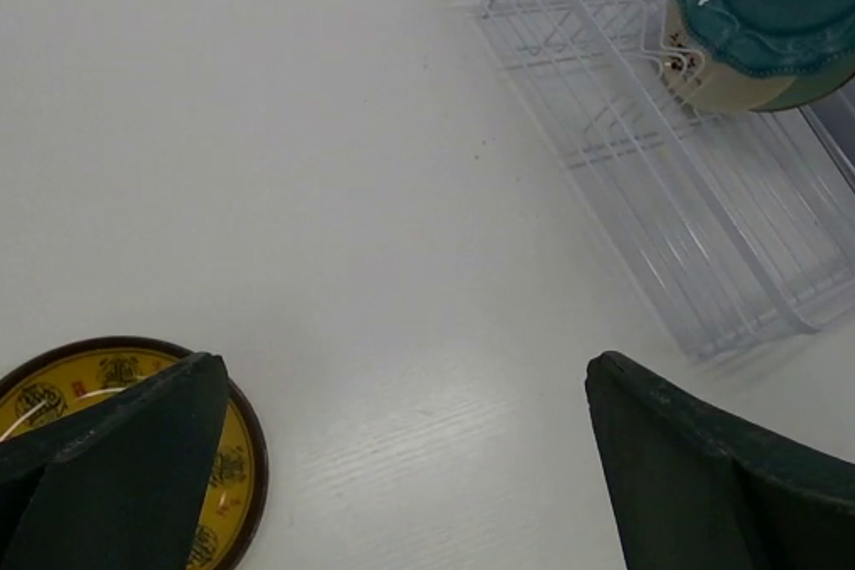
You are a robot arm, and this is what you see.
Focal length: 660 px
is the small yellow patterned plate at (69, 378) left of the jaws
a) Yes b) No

a

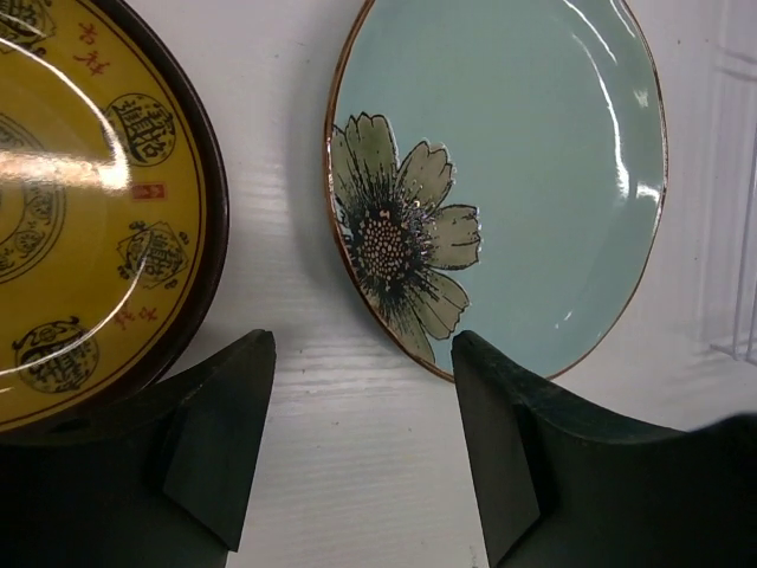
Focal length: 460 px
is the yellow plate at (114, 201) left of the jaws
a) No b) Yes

b

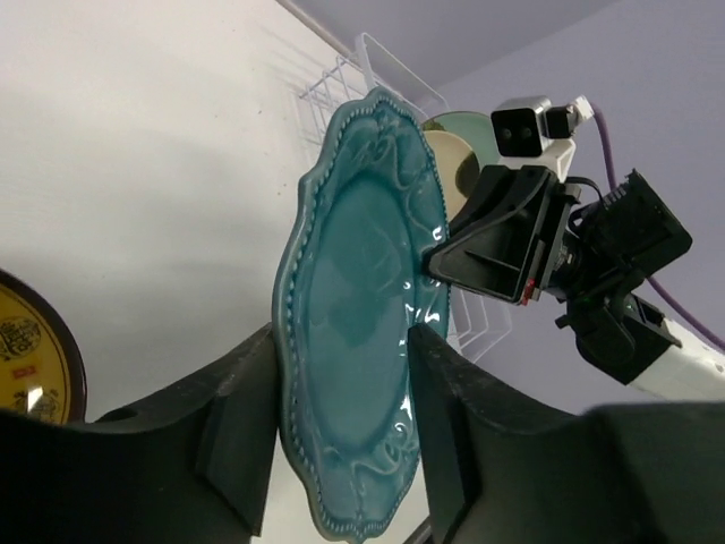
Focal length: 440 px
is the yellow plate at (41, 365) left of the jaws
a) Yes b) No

a

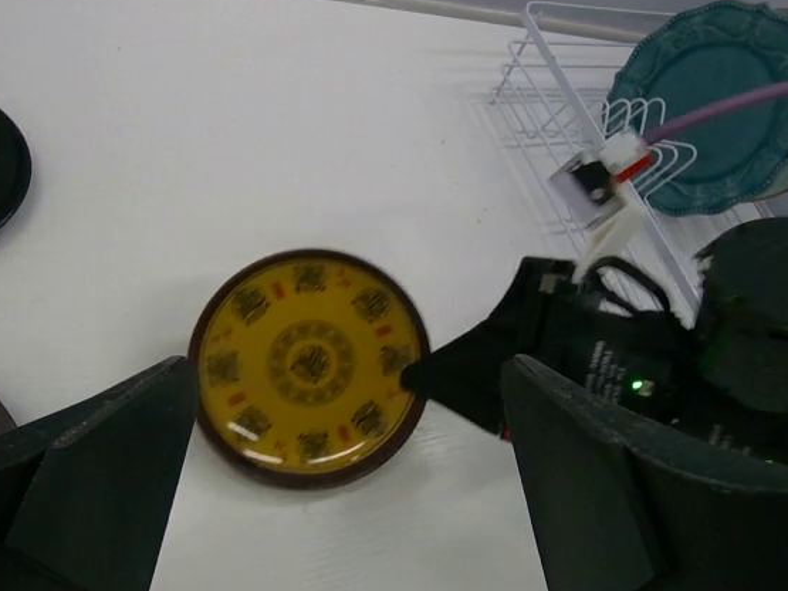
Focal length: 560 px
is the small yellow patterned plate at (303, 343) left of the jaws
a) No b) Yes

b

